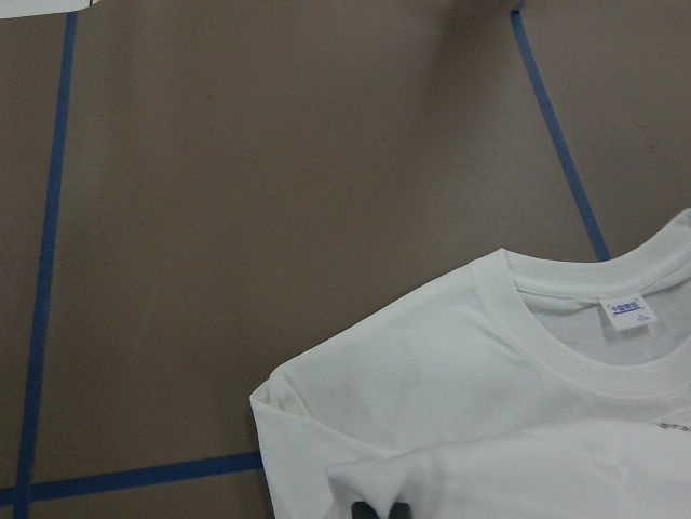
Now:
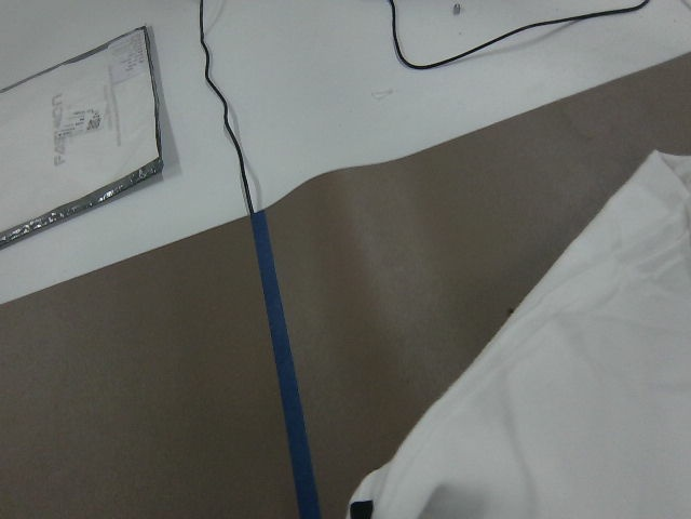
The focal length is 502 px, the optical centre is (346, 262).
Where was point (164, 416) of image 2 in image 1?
out of view
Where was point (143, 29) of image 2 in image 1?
out of view
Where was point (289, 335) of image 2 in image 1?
[67, 92]
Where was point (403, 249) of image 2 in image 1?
[158, 56]
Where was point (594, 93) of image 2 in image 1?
out of view
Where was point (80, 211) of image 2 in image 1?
out of view
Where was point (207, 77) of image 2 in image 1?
out of view
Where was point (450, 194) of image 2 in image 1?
[201, 29]
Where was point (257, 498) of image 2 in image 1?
[18, 175]
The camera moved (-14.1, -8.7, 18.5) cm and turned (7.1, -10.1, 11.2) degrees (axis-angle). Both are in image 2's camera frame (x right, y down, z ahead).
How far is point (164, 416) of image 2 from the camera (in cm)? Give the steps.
In image 1: out of view, so can't triangulate
Depth ≈ 27.4 cm
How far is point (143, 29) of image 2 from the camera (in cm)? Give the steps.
In image 1: out of view, so can't triangulate
Depth ≈ 65.8 cm
